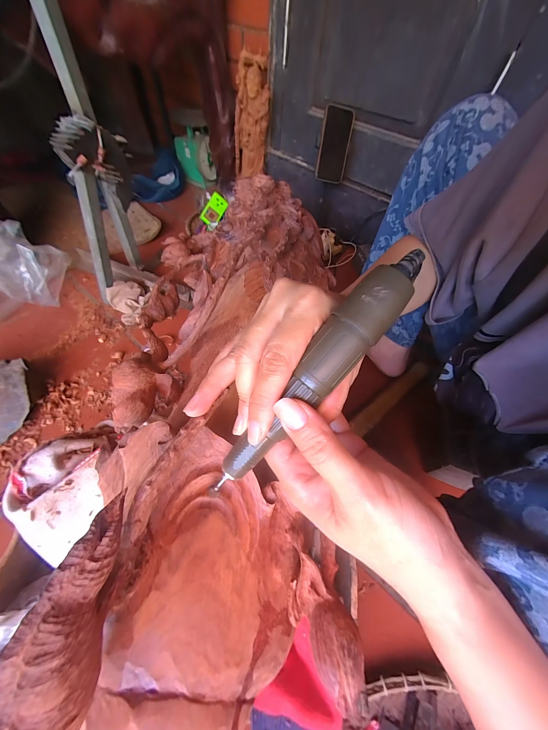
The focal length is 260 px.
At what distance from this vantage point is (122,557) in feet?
0.409

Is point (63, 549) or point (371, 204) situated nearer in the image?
point (63, 549)

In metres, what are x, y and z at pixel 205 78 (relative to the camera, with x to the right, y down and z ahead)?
(-0.193, -0.811, 0.721)

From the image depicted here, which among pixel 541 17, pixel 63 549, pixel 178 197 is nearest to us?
pixel 63 549

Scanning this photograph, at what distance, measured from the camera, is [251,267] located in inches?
13.35

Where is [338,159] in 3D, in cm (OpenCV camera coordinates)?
(18.4, -58.6, 72.8)

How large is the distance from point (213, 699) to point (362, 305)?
0.201m

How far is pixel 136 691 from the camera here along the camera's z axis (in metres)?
0.114

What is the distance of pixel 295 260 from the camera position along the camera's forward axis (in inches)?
16.08

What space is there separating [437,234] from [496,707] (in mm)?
326

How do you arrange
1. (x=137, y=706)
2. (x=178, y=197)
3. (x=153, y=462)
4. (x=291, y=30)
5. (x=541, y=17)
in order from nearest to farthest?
1. (x=137, y=706)
2. (x=153, y=462)
3. (x=541, y=17)
4. (x=291, y=30)
5. (x=178, y=197)

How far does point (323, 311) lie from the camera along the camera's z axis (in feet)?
0.471

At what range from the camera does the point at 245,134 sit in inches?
30.08

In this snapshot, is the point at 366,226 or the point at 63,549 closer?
the point at 63,549

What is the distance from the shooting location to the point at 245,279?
13.12 inches

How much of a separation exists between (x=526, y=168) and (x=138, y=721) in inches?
14.07

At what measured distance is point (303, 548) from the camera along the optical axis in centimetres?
15.4

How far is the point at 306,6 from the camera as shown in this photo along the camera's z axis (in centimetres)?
51.6

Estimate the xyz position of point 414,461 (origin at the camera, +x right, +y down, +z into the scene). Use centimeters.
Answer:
(27.3, 18.8, 49.5)

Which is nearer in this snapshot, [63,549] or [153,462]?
[153,462]

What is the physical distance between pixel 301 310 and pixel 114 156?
0.550 m

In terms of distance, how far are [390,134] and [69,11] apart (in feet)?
2.259

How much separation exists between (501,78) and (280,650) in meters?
0.862
